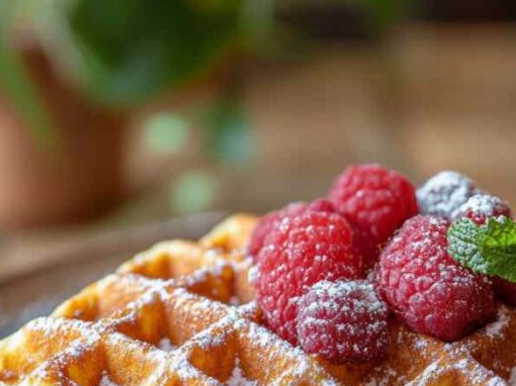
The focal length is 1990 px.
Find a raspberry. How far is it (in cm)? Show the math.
Position in the image: (302, 264)
Edge pixels: (263, 316), (341, 215)
Size in the image = √((341 − 263)² + (316 − 215)²) = 128 px
Physical size ≈ 2.8 cm
Depth = focal length × physical size ÷ size in the image = 1990 × 2.8 ÷ 128 = 43.5 cm
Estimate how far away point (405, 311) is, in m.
0.438
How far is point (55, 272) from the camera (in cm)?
54.9
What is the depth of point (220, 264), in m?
0.480
